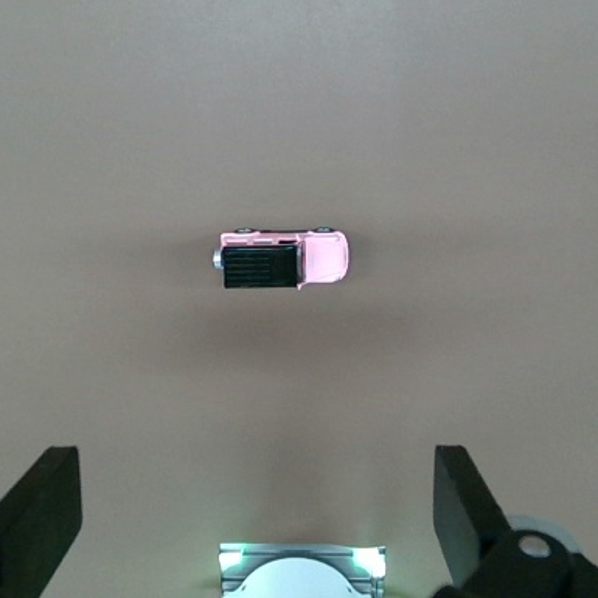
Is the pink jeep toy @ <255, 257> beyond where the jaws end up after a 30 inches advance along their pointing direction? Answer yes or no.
no
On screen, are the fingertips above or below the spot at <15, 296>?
The fingertips appear below the spot at <15, 296> in the photo.
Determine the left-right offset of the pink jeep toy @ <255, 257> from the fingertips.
It comes to 0.030 meters to the left.
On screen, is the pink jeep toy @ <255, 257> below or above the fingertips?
In the picture, the pink jeep toy @ <255, 257> is above the fingertips.
